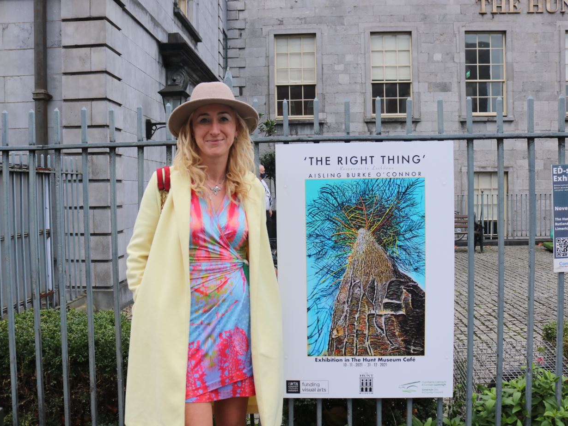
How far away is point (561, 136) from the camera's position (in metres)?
2.73

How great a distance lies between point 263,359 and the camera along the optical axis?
217 centimetres

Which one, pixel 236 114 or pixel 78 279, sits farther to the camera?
pixel 78 279

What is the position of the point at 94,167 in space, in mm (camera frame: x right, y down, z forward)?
(-2835, -676, 7343)

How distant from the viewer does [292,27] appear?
15.8 m

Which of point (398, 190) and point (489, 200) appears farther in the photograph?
point (489, 200)

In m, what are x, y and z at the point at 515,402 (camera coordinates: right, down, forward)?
(1.34, 1.10, 2.87)

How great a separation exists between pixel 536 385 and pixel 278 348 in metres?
1.77

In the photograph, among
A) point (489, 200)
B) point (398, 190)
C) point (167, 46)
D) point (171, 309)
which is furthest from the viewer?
point (489, 200)

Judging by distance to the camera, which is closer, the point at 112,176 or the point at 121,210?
the point at 112,176

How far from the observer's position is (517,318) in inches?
263

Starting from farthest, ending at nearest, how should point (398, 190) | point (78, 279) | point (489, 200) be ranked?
point (489, 200) → point (78, 279) → point (398, 190)

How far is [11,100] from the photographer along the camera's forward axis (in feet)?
25.3

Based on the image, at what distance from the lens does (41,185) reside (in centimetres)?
651

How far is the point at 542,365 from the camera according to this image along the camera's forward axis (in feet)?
12.2

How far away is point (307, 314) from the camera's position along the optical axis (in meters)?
2.75

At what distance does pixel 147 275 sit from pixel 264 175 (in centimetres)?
781

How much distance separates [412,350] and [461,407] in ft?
2.46

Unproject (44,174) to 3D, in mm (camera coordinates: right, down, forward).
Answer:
(-3165, -503, 6453)

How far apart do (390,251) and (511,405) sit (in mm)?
1203

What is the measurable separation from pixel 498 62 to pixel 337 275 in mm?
15401

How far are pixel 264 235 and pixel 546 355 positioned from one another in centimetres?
302

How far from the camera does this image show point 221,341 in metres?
2.14
